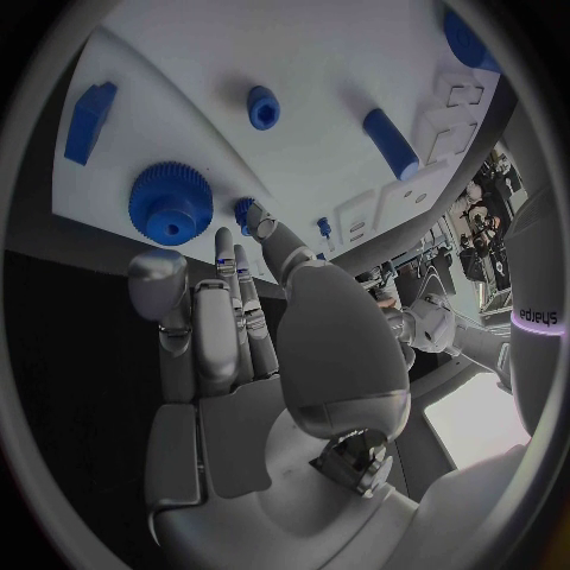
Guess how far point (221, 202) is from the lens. 4.6 in.
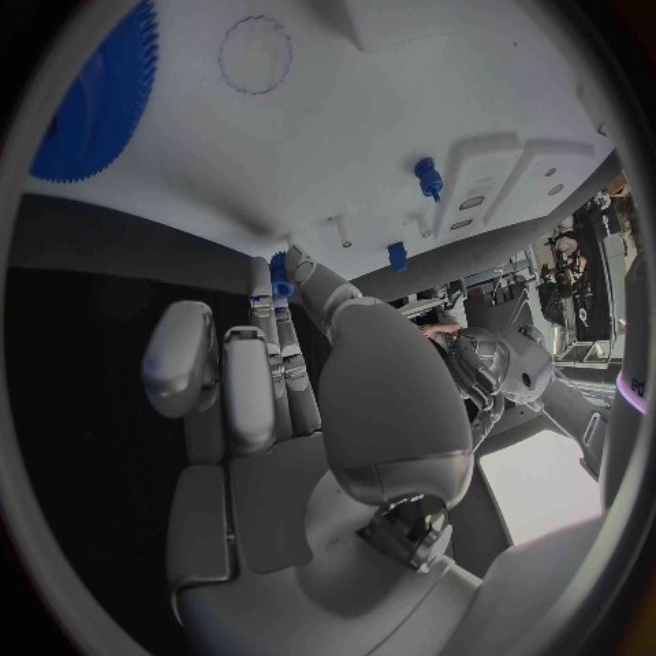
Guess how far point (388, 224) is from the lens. 5.9 in.
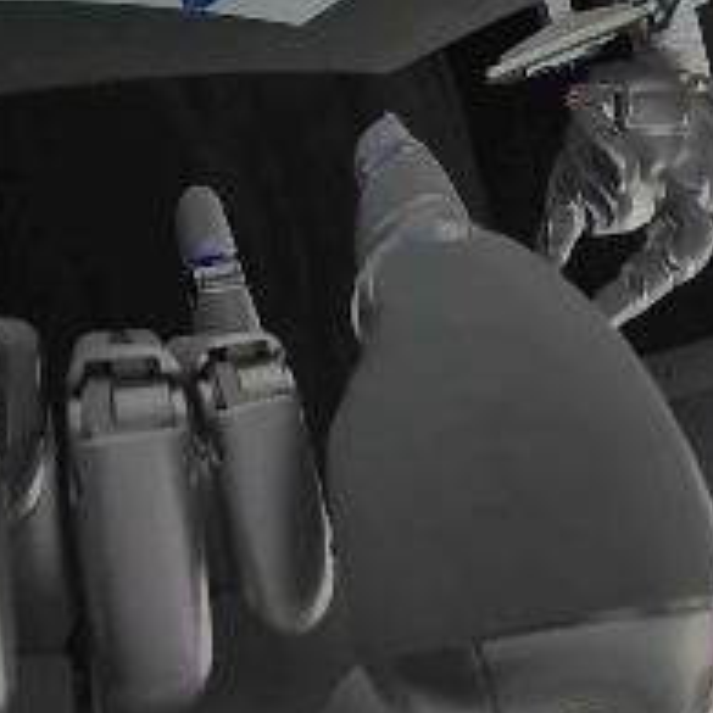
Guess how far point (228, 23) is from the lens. 10.7 in.
